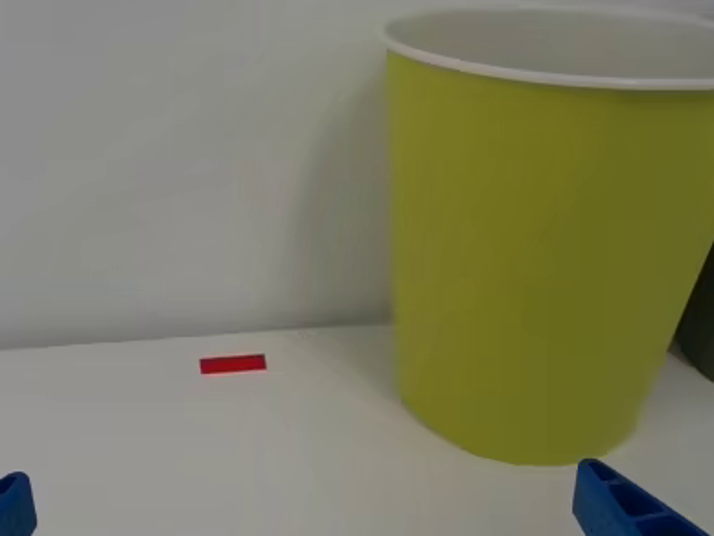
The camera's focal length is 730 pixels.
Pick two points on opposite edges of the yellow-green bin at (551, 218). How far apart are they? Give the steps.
Physical size ≈ 28.4 cm
Opposite edges: (569, 8), (569, 461)
Size in pixels = 461 − 8 = 453 px
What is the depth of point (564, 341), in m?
0.374
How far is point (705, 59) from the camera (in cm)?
41.3
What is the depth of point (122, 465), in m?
0.427
